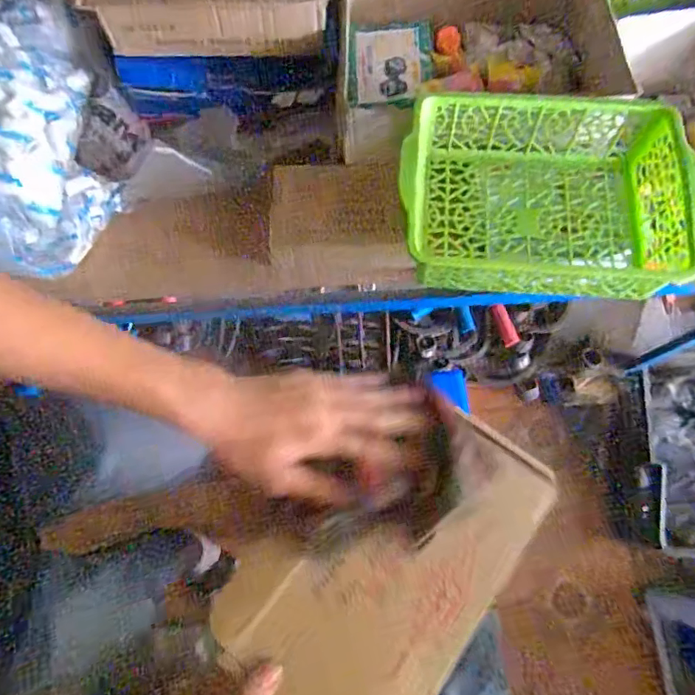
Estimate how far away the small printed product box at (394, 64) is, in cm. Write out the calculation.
Edge pixels: (345, 64), (432, 64)
Real size ≈ 12.4 cm
Apparent size = 432 − 345 = 87 px
Focal length ≈ 520 px
Depth = focal length × real size ÷ apparent size = 520 × 12.4 ÷ 87 = 74.1 cm
